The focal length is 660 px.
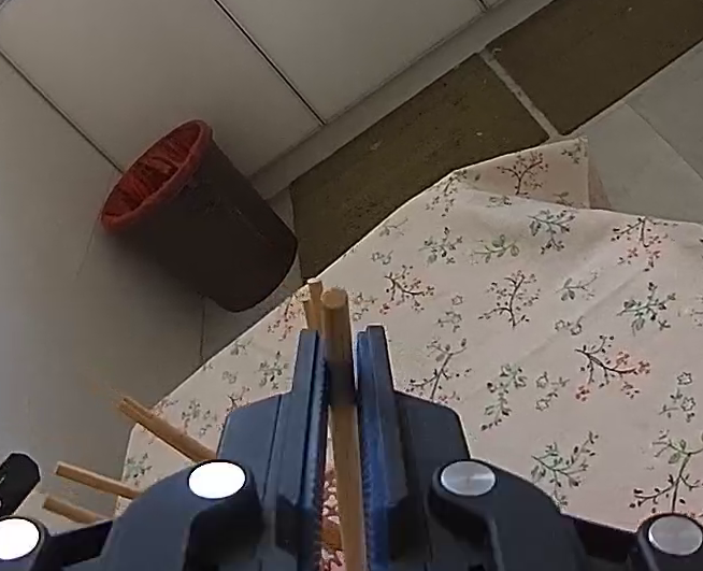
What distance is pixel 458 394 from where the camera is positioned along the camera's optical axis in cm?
50.0

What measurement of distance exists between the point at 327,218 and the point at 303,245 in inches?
2.72

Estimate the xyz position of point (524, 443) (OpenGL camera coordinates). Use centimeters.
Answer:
(11.7, -11.1, -43.7)

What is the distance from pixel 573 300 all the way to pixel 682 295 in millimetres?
87

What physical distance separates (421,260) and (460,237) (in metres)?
0.042

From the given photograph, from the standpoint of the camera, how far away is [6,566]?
0.198 ft

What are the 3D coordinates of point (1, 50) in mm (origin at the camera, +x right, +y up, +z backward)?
(-694, 443, -1116)

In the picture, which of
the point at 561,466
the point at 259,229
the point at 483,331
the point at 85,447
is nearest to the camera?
the point at 561,466

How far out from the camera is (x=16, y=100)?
1.117 m

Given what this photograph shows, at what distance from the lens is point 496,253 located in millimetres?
562

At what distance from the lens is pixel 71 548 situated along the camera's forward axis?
0.070 meters

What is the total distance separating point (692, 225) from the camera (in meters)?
0.475

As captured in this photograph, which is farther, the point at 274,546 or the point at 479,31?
the point at 479,31

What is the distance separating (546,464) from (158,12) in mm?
1060

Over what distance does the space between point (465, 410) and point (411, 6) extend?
3.085 feet

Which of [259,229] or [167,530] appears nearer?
[167,530]

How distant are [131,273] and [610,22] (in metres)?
1.011

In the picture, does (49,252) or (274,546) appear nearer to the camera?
(274,546)

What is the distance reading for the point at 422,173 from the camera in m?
1.171

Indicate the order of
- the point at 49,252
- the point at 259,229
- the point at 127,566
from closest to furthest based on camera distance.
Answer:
the point at 127,566
the point at 49,252
the point at 259,229

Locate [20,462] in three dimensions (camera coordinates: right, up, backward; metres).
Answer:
(-0.156, -0.090, -0.282)

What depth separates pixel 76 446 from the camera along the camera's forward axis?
2.825 feet

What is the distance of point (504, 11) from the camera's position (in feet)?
4.015
